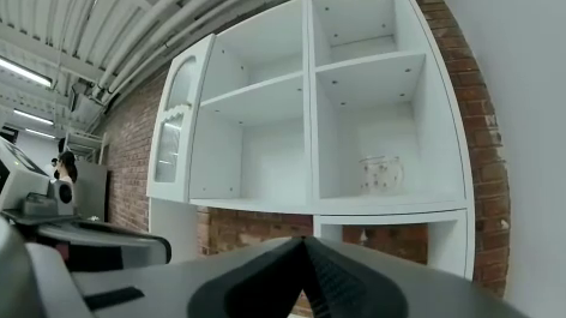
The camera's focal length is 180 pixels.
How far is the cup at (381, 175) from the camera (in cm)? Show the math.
Physical span: about 12.7 cm
Edges: (362, 175), (403, 175)
Span in pixels = 403 - 362 = 41 px
Distance = focal length * physical span / span in pixels = 180 * 12.7 / 41 = 55.8 cm
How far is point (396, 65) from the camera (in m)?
0.374
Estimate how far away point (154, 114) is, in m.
1.370
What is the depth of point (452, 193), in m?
0.270
